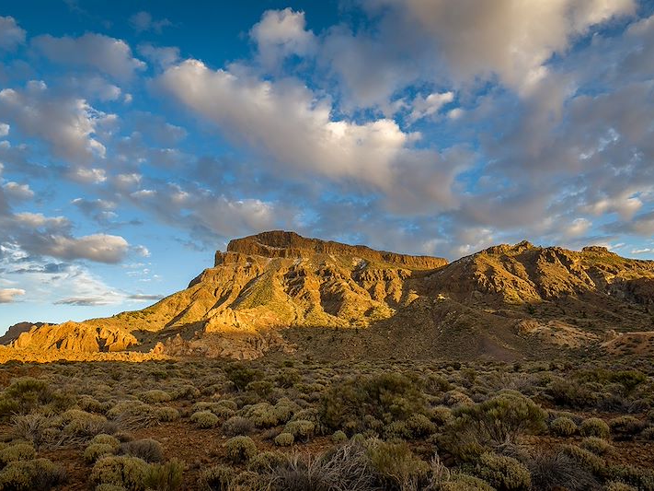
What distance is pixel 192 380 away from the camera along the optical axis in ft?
77.2

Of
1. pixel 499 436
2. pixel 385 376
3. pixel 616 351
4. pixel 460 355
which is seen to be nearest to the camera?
pixel 499 436

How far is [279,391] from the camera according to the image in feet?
57.6

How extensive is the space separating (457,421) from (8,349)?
53.1m

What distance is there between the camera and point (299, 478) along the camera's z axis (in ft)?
20.7

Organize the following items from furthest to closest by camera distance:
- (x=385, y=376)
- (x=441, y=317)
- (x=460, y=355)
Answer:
(x=441, y=317), (x=460, y=355), (x=385, y=376)

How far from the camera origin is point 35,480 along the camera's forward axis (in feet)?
21.7

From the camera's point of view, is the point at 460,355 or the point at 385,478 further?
the point at 460,355

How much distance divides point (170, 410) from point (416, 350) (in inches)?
2151

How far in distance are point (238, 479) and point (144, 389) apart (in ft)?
52.2

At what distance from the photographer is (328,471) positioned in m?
6.60

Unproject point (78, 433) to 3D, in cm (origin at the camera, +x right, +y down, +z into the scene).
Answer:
(-693, 526, 991)

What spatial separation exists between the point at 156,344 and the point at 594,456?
2594 inches

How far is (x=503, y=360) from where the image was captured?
164ft

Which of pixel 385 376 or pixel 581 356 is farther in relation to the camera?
pixel 581 356

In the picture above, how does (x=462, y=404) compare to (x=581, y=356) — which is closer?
(x=462, y=404)

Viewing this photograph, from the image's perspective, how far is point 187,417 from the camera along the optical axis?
538 inches

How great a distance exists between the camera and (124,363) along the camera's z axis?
35.4 m

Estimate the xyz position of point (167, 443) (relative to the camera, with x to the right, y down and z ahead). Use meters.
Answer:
(-4.53, 5.65, 10.21)

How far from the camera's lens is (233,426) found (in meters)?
11.4

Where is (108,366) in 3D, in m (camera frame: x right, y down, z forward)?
(-19.53, 10.83, 31.79)

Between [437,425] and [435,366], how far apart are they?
25706 millimetres

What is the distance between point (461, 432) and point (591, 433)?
13.4 feet
